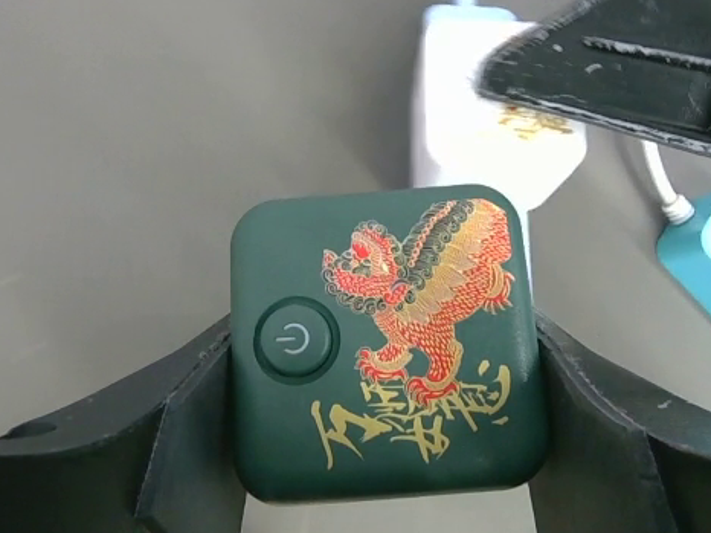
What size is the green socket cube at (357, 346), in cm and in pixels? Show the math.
True size ≈ 5.6 cm
Opposite edges: (232, 356), (535, 332)
Apparent size = √((535 − 232)² + (356 − 332)²) = 304 px
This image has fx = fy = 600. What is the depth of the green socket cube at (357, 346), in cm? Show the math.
Depth = focal length × true size / apparent size = 600 × 5.6 / 304 = 11.1 cm
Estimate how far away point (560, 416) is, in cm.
10.3
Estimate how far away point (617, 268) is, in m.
0.318
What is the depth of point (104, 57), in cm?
25.3
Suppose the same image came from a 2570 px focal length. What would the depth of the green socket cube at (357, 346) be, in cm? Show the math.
Depth = focal length × true size / apparent size = 2570 × 5.6 / 304 = 47.3 cm
